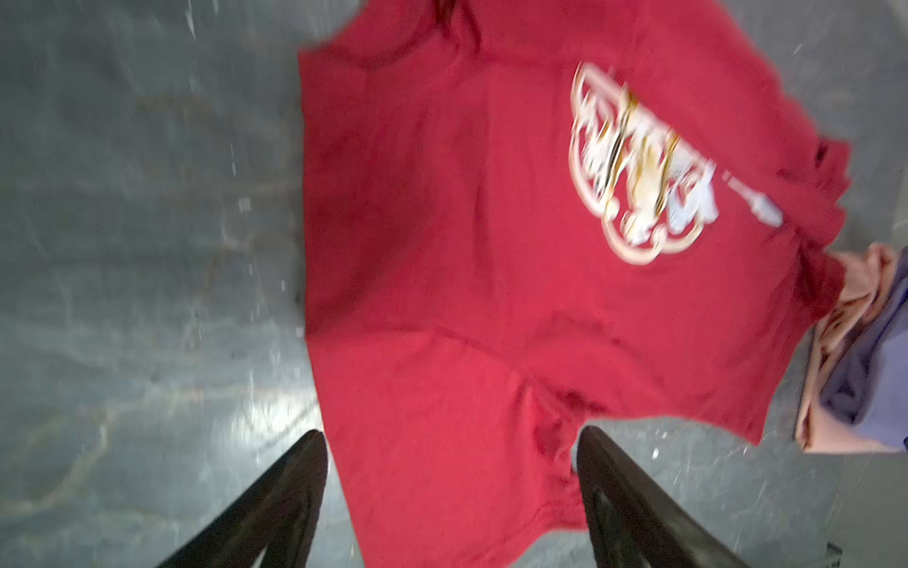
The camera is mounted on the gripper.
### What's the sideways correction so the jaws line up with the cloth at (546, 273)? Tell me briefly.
It comes to 0.063 metres right.

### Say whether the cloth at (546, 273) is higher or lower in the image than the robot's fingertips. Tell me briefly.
In the image, the cloth at (546, 273) appears higher than the robot's fingertips.

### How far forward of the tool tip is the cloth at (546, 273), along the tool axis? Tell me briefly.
Roughly 0.123 metres.

